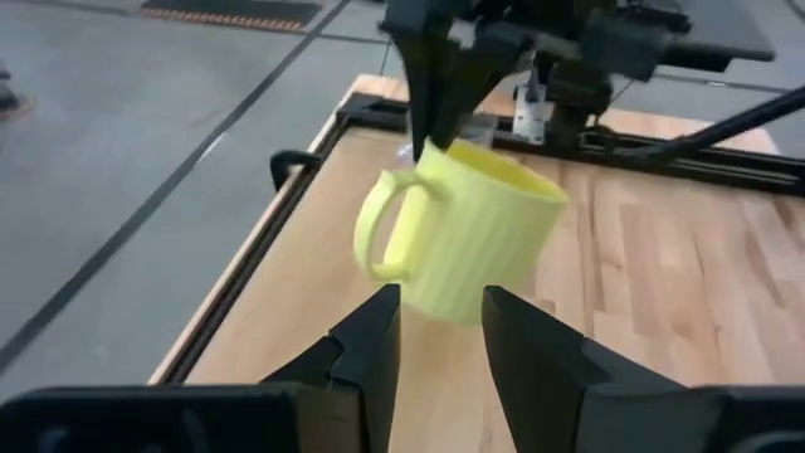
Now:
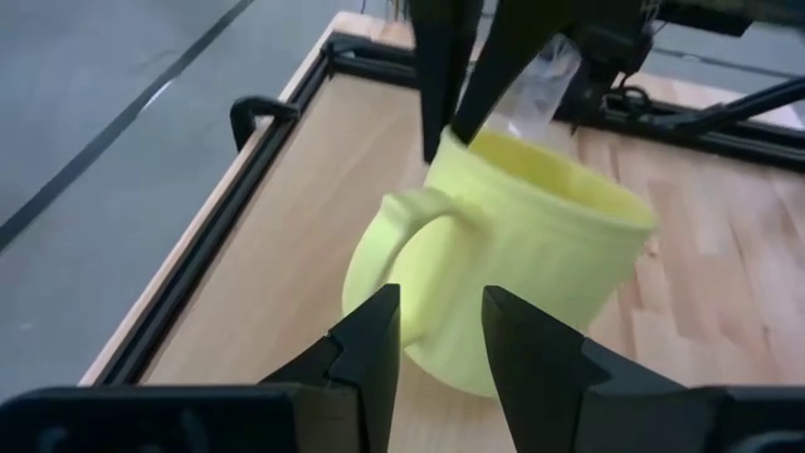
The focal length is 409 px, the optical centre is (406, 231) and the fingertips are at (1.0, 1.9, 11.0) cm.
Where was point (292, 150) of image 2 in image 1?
[312, 193]
